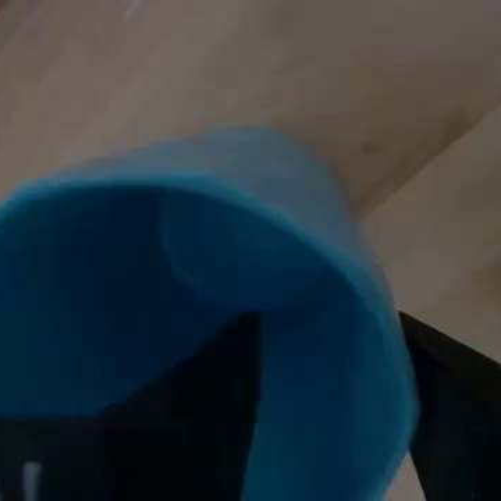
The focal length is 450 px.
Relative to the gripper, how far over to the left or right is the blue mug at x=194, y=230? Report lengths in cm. Roughly 4 cm left.
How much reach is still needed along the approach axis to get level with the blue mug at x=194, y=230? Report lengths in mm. About 55 mm.
